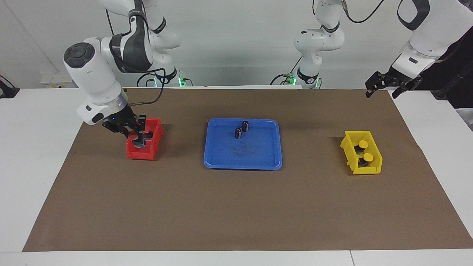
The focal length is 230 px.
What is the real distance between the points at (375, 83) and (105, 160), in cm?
106.7
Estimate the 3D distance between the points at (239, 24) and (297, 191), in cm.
123.0
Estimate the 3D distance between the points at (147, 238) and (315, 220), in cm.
61.5
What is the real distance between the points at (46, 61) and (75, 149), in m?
1.232
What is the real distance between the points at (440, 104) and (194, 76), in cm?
167.1
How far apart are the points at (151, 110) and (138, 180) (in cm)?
37.9
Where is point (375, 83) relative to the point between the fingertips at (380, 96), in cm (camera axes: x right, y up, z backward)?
-6.2, 2.8, 7.5
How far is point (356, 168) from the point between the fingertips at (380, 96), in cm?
31.3
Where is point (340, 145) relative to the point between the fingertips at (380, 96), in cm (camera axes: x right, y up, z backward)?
-2.0, -18.5, -25.5
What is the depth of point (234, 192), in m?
0.908
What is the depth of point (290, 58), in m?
1.845
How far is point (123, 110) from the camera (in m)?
0.660
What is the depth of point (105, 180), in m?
0.927
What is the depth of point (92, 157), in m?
0.985
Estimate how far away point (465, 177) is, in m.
0.976
